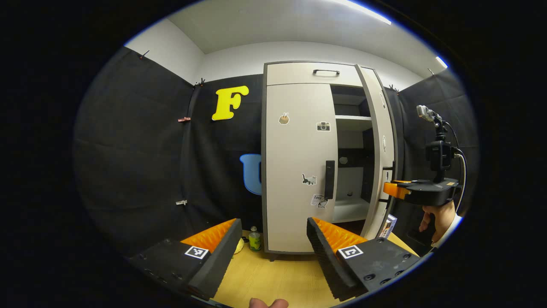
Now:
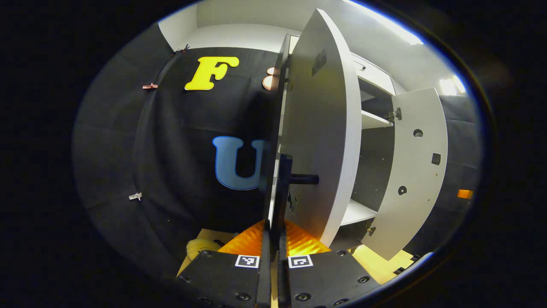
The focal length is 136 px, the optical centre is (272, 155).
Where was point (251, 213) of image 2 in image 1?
hidden
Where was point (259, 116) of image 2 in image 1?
hidden
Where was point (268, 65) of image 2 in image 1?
hidden
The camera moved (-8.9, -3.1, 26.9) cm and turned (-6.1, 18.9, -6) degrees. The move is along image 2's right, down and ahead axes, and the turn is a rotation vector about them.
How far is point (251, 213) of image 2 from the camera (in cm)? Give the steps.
In image 1: hidden, so can't triangulate
Depth ~ 42.2 cm
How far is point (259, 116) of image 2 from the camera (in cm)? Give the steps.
In image 1: hidden, so can't triangulate
Depth ~ 39.4 cm
